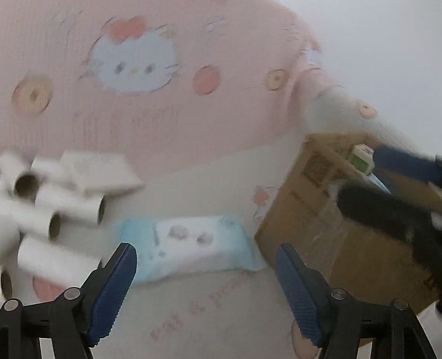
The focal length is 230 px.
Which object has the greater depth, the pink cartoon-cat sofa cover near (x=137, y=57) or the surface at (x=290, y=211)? It's the pink cartoon-cat sofa cover near (x=137, y=57).
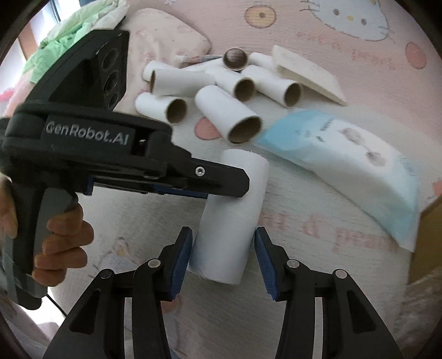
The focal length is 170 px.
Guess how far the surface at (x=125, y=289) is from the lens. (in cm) It's roughly 6.3cm from the lens.
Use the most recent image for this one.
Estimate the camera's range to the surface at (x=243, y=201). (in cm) Approximately 11.5cm.
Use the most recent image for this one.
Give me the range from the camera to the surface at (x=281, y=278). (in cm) Estimated at 6.8cm.
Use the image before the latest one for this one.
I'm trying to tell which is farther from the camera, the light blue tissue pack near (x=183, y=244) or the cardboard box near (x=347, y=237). The light blue tissue pack.
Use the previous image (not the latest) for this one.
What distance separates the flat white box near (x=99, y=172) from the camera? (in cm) I'd estimate 29.3cm.
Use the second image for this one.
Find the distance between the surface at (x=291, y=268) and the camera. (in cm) I'd say 7.0cm.
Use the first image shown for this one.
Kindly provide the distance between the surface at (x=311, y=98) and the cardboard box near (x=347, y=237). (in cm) ~42.0cm
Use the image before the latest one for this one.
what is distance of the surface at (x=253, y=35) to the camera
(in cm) It's roughly 47.8cm from the lens.
